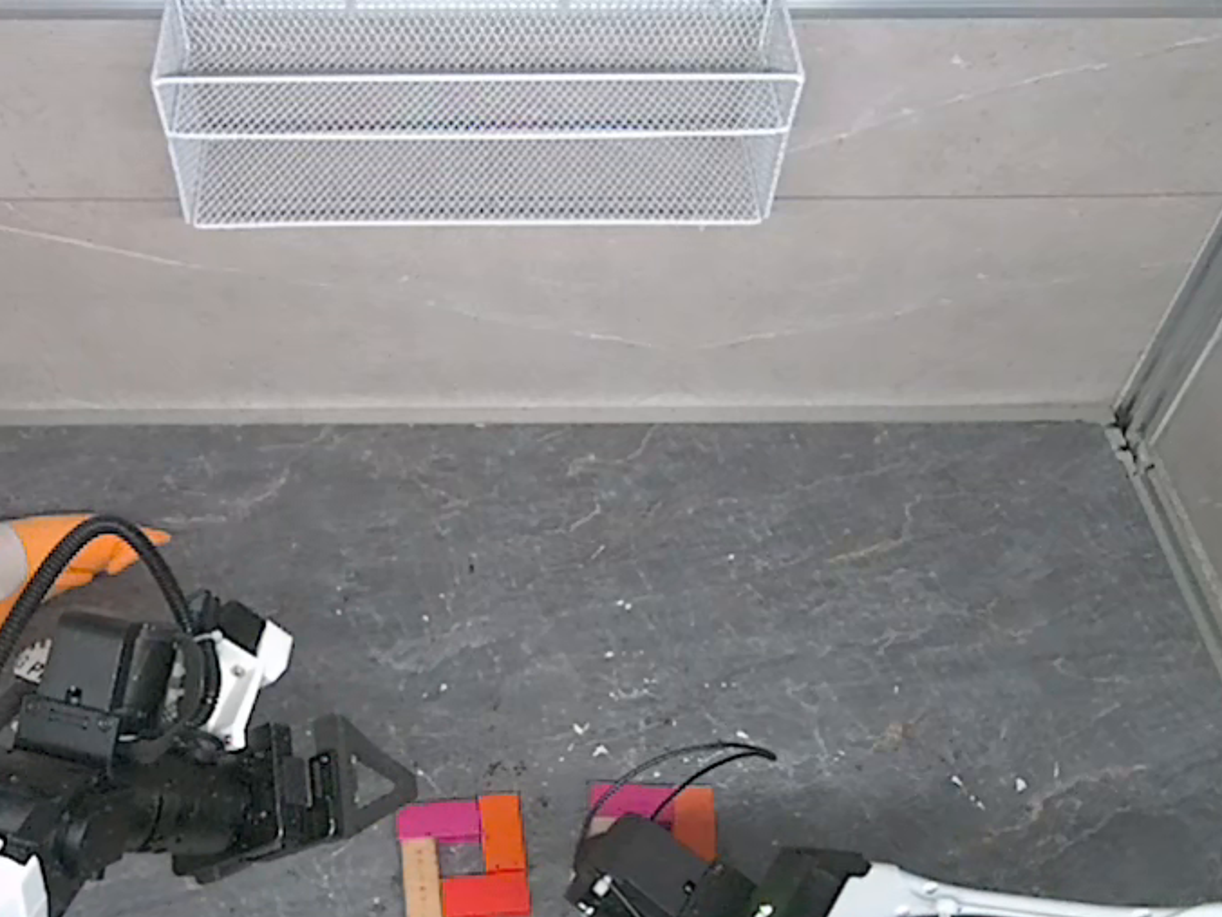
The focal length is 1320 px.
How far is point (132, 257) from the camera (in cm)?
113.3
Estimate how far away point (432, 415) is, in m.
1.251
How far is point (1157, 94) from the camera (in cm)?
101.8
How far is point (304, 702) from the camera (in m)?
1.038
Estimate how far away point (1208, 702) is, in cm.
104.7
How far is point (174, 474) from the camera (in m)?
1.191
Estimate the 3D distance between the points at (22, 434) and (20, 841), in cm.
73.7
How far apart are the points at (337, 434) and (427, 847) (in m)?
0.427
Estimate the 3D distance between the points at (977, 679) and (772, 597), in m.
0.172
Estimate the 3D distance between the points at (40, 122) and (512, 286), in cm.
40.9
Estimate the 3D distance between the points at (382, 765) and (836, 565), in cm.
54.1
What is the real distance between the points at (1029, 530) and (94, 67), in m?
0.866
